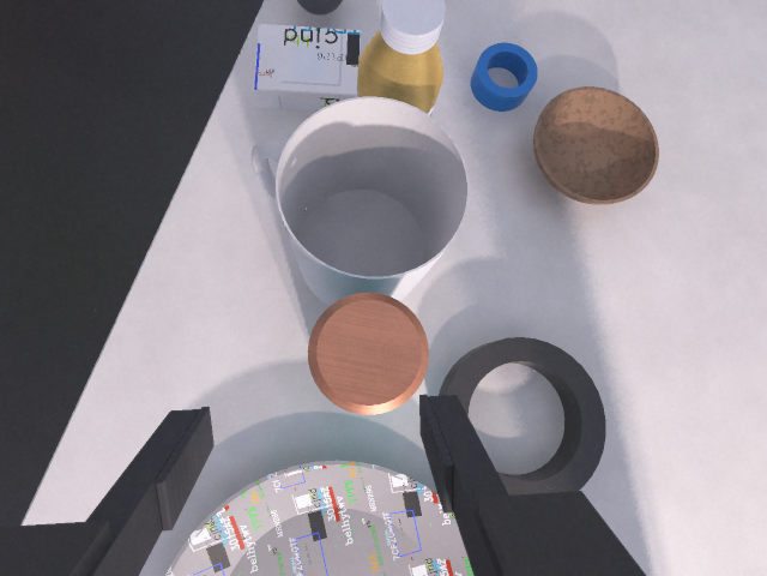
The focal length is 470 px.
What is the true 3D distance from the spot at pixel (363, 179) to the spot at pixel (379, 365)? 172 mm
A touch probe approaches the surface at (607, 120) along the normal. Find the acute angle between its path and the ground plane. 40°
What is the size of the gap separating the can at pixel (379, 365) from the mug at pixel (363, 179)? 8 mm
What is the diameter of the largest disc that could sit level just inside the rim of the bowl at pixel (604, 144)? 88 mm
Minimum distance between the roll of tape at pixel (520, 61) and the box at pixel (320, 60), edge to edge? 91 mm
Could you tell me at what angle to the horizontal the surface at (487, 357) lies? 0°
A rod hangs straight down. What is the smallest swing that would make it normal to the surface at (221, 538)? 37°
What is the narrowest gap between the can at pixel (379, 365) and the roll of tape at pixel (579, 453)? 35 mm
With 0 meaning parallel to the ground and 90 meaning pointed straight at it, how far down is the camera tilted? 77°
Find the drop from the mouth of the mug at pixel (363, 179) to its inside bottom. 113 mm
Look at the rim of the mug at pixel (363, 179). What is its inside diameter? 93 mm
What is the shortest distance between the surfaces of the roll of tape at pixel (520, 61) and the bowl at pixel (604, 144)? 20 mm
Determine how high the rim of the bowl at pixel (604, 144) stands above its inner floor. 22 mm
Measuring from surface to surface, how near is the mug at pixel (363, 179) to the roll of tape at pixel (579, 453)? 58 mm
